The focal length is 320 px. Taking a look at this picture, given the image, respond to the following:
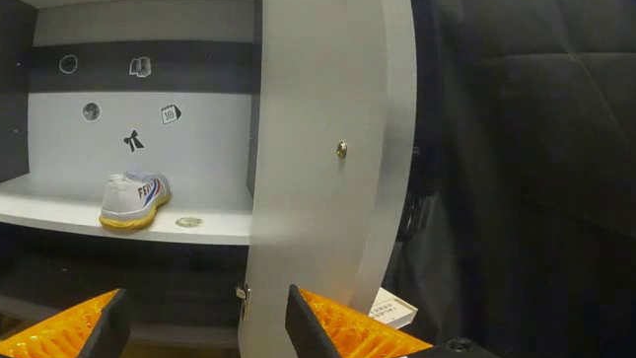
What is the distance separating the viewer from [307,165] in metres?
0.196

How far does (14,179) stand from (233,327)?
0.521 m

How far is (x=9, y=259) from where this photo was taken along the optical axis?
0.362 m

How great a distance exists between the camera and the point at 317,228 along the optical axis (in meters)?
0.176

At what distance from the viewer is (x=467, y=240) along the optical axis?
2.992 feet

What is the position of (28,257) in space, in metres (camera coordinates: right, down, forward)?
(-0.540, 0.196, 0.403)

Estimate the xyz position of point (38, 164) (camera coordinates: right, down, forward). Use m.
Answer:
(-0.575, -0.029, 0.471)

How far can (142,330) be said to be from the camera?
13.67 inches

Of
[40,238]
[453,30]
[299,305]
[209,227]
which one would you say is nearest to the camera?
[299,305]

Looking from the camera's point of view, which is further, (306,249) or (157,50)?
(157,50)

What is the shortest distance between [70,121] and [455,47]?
1102 mm

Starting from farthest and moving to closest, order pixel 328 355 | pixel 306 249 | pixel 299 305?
pixel 306 249 → pixel 299 305 → pixel 328 355

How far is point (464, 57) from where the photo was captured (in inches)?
33.69

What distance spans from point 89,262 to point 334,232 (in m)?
0.555

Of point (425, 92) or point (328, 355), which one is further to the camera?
point (425, 92)

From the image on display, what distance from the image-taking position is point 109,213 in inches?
12.03

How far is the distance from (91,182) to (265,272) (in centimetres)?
44.7

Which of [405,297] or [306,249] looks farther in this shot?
[405,297]

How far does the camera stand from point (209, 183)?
0.605m

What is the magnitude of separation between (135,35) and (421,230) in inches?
42.85

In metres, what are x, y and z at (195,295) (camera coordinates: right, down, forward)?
(-0.189, 0.226, 0.468)

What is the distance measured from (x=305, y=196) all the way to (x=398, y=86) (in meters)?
0.106

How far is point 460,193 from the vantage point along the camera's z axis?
952mm
